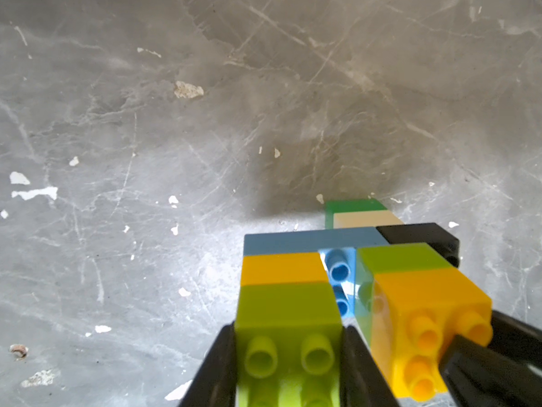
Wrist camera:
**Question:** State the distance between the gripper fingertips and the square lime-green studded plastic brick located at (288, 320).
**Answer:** 1.4 centimeters.

